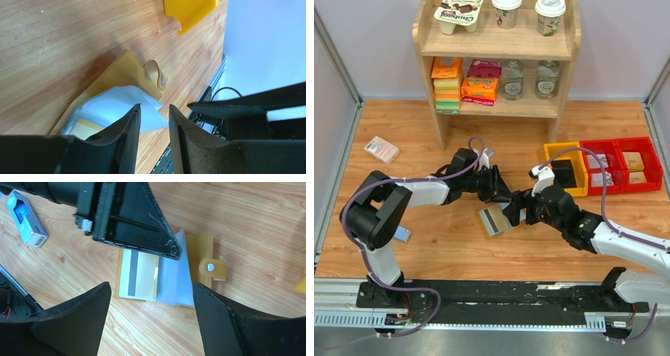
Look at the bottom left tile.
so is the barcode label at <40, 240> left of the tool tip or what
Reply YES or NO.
YES.
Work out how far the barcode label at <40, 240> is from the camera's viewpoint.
About 35.3 centimetres from the camera.
